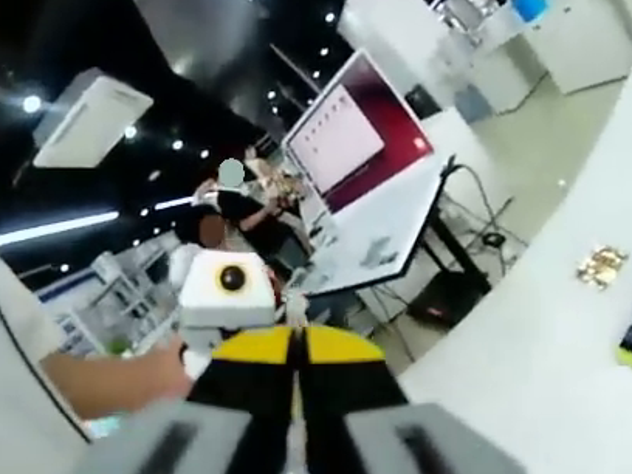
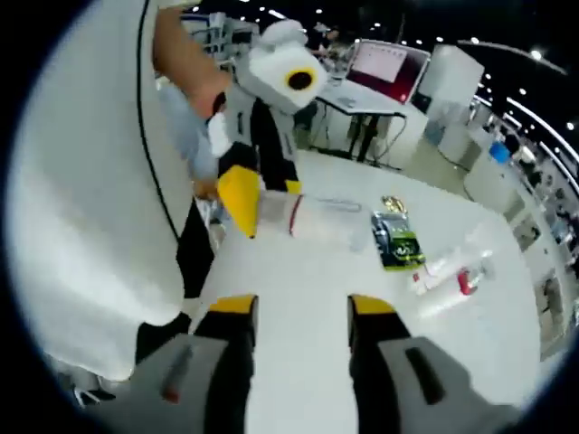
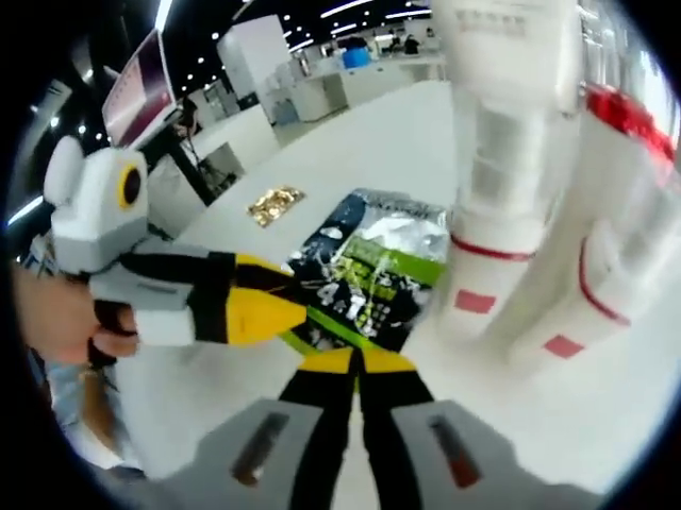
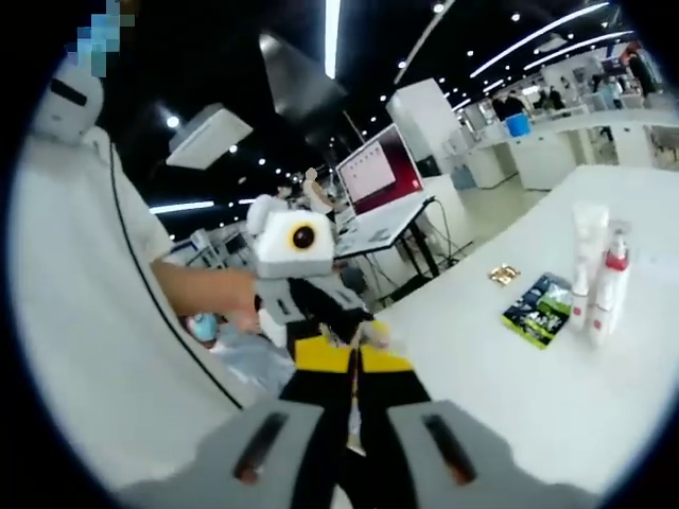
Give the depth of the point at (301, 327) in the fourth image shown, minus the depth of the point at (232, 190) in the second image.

0.03m

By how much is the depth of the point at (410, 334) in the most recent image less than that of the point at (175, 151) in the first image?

4.35m

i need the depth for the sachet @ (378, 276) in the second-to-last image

0.15m

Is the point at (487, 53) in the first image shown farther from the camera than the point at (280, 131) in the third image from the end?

Yes

